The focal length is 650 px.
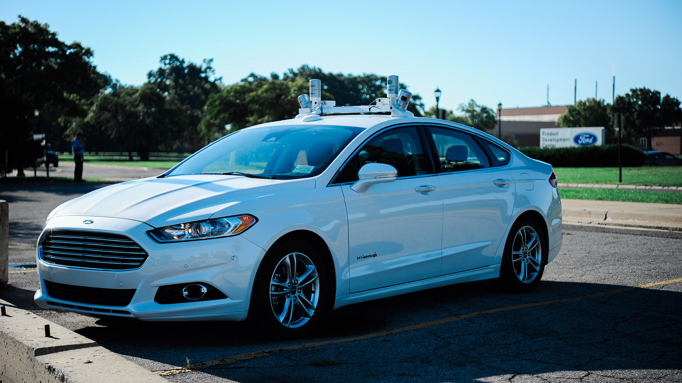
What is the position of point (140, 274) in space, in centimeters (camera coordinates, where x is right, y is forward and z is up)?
(-129, 420, -53)

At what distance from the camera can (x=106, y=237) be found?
4.32 m

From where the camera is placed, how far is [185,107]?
72.8 m

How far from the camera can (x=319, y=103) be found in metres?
6.64

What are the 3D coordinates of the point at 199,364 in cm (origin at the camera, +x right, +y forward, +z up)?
(-90, 414, -110)

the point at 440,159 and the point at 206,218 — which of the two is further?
the point at 440,159

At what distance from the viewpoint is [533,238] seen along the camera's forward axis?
662 cm

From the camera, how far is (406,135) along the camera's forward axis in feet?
19.0

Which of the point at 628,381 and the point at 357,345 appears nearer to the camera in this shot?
the point at 628,381

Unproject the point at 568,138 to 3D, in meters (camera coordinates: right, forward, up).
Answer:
(17.64, 50.78, 4.15)

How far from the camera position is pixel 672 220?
39.5 feet

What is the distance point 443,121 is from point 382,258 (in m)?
1.75

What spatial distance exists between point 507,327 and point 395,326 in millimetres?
875

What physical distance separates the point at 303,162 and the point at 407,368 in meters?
1.89

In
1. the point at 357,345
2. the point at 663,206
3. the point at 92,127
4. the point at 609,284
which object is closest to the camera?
the point at 357,345

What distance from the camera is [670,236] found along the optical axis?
10.6 m

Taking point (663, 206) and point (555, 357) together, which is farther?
point (663, 206)

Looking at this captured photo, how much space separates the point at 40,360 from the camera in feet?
11.8

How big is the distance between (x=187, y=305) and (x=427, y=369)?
1.60m

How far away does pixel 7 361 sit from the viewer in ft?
13.3

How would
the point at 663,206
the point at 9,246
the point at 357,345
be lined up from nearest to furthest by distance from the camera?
the point at 357,345 < the point at 9,246 < the point at 663,206

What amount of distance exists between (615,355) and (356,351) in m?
1.74

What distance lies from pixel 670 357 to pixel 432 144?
2594 mm
